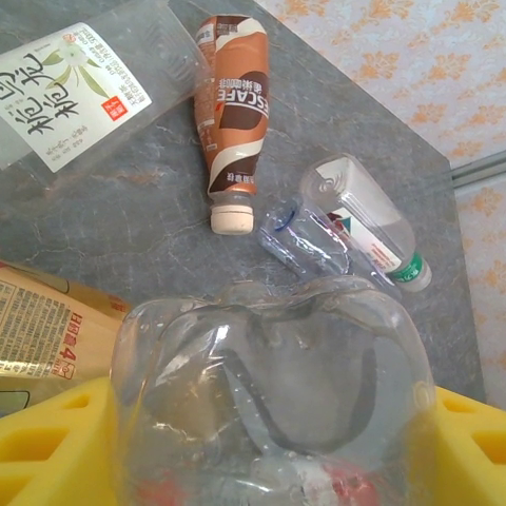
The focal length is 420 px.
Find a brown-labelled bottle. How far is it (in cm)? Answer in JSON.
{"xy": [231, 97], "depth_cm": 30.3}
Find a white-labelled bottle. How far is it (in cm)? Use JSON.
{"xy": [339, 185], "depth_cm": 36.2}
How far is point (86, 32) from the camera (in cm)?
23.1
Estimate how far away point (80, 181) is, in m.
0.26
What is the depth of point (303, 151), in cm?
43.8
